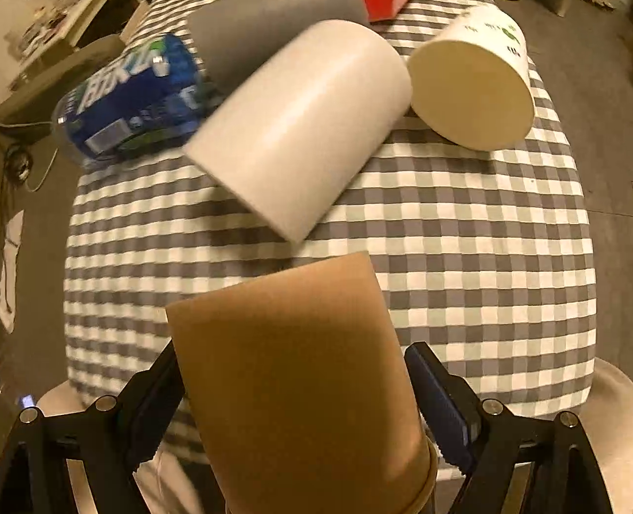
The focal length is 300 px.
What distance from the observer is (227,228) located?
0.567 ft

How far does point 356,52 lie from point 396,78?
2.2cm

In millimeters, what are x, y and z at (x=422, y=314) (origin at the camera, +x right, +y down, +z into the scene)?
(55, 29, 147)

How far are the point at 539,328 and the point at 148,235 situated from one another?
0.250 meters

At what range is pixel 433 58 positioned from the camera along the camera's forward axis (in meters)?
0.113

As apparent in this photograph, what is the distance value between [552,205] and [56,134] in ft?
1.107

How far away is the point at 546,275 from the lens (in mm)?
137

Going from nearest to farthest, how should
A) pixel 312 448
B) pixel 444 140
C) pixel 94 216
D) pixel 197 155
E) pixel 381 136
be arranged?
pixel 312 448
pixel 197 155
pixel 381 136
pixel 444 140
pixel 94 216

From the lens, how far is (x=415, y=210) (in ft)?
0.514

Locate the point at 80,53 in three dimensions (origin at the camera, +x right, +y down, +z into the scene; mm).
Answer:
(-504, -451, 390)

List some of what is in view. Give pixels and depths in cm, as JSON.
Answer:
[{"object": "brown paper cup", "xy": [300, 401], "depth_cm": 7.8}, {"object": "grey cylinder", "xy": [271, 24], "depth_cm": 12.9}, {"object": "checked cloth", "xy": [471, 244], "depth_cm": 14.8}, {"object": "white cup", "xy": [300, 132], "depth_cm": 10.8}, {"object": "checked tabletop", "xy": [471, 274], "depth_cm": 14.6}, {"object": "blue bottle", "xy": [128, 97], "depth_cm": 14.1}]

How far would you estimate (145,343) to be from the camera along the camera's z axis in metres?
0.169

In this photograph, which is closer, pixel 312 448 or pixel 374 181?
pixel 312 448

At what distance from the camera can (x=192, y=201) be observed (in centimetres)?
18.0

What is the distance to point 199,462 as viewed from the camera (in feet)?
0.495

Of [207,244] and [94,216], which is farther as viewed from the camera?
[94,216]

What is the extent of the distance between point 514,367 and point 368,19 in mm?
218

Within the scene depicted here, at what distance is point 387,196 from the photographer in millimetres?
161
